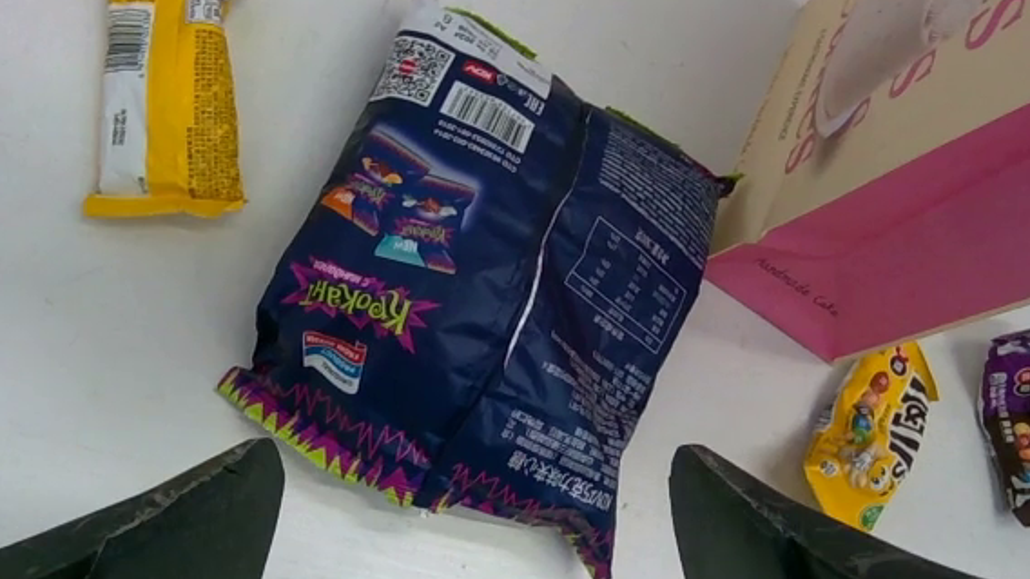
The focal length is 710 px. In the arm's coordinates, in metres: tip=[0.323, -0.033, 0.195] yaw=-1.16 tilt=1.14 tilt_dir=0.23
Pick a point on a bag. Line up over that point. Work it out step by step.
Bag: at (477, 300)
Going straight down, the gripper lands at: (340, 500)
Offset right in the picture ≈ 0.038 m
Offset up in the picture ≈ 0.074 m
Picture right, in the arm's axes = (cos(yaw), sin(yaw)) = (cos(-1.16), sin(-1.16)) = (0.399, -0.917)
Picture up, in the arm's axes = (-sin(yaw), cos(yaw)) = (0.917, 0.399)
Move = offset right × picture right + offset up × picture up = 0.038 × (0.399, -0.917) + 0.074 × (0.917, 0.399) = (0.083, -0.005) m
Target = tip + move = (0.323, -0.033) + (0.083, -0.005) = (0.406, -0.038) m
Length of the move = √(0.083² + (-0.005)²) = 0.083 m
Lined up already (within 0.02 m)? 0.083 ≥ 0.02, so no
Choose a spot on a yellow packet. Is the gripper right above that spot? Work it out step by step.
Yellow packet: at (167, 109)
Going straight down, the gripper lands at: (340, 500)
Offset right in the picture ≈ -0.084 m
Offset up in the picture ≈ 0.155 m
Picture right, in the arm's axes = (cos(yaw), sin(yaw)) = (cos(-1.16), sin(-1.16)) = (0.399, -0.917)
Picture up, in the arm's axes = (-sin(yaw), cos(yaw)) = (0.917, 0.399)
Move = offset right × picture right + offset up × picture up = -0.084 × (0.399, -0.917) + 0.155 × (0.917, 0.399) = (0.109, 0.139) m
Target = tip + move = (0.323, -0.033) + (0.109, 0.139) = (0.432, 0.106) m
Length of the move = √(0.109² + 0.139²) = 0.177 m
Lined up (within 0.02 m)? 0.177 ≥ 0.02, so no
